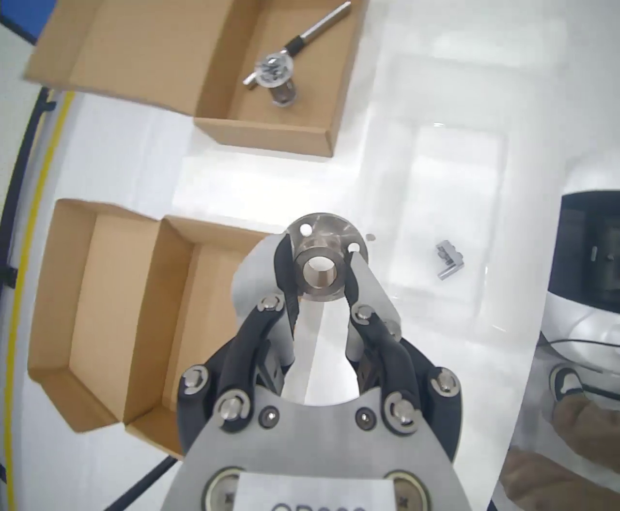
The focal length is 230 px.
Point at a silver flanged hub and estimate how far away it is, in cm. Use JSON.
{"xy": [321, 238], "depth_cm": 13.8}
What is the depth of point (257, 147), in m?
0.380
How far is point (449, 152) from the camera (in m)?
0.326
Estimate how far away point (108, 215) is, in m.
0.394
